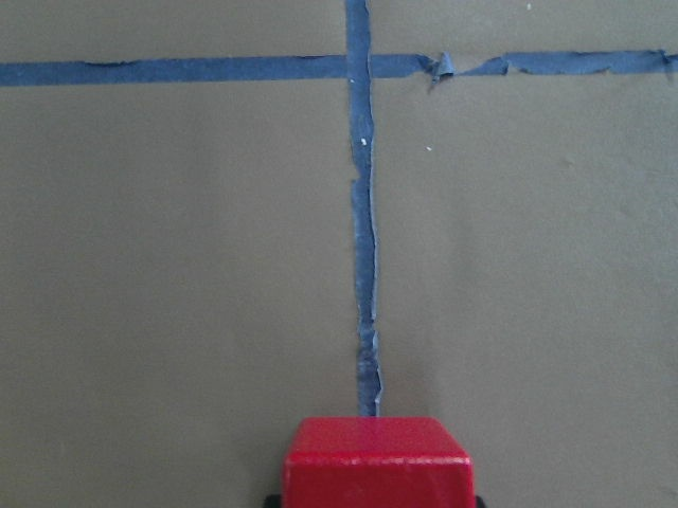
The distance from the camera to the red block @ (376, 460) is 129mm.
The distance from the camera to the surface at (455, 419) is 181mm.
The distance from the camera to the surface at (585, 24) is 204mm.
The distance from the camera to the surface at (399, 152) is 195mm.
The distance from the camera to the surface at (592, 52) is 202mm.
